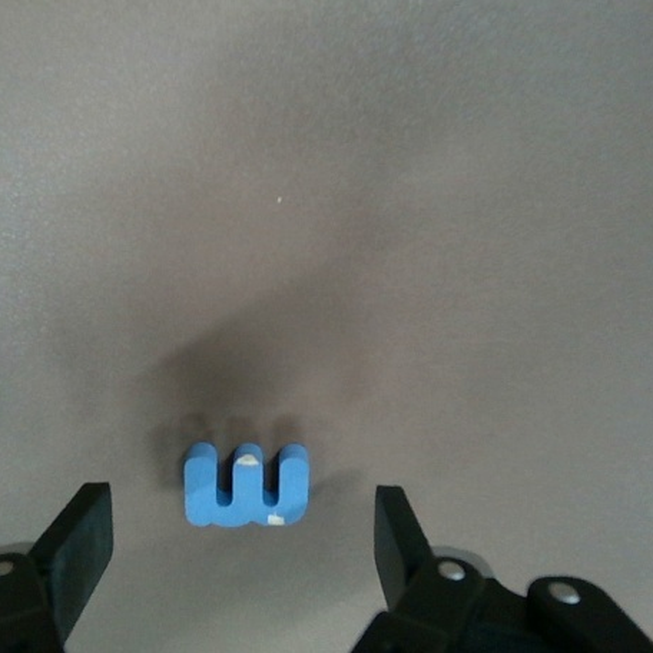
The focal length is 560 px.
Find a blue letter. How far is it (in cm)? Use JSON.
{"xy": [247, 486], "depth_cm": 16.2}
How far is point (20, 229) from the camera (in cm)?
14.7
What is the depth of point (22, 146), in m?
0.141
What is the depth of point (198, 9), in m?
0.132
